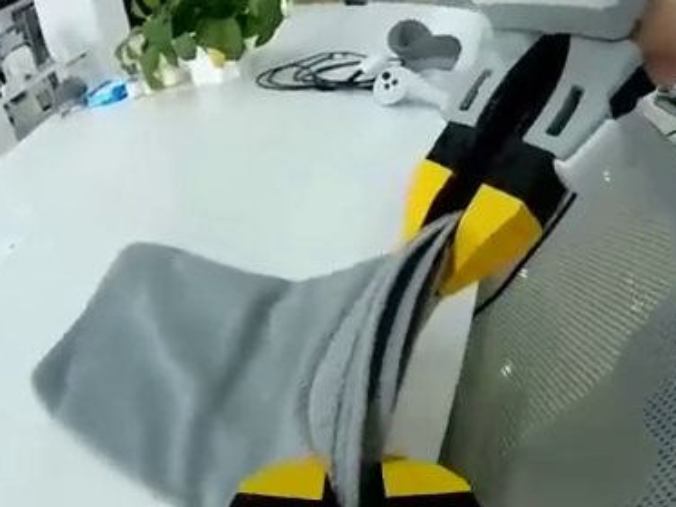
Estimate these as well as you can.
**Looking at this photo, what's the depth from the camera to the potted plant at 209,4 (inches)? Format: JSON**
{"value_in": 22.4}

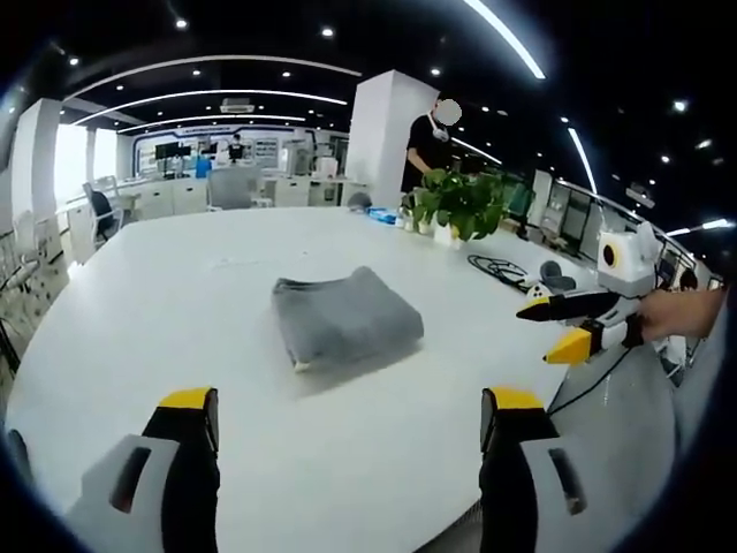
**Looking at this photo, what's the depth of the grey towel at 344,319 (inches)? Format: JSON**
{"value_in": 12.0}

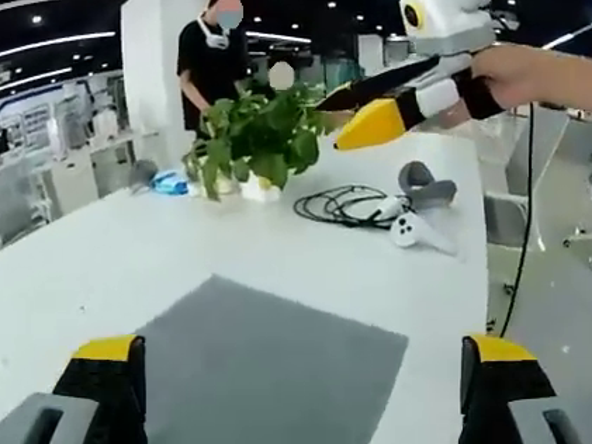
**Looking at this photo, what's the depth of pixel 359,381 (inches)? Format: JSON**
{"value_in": 11.8}

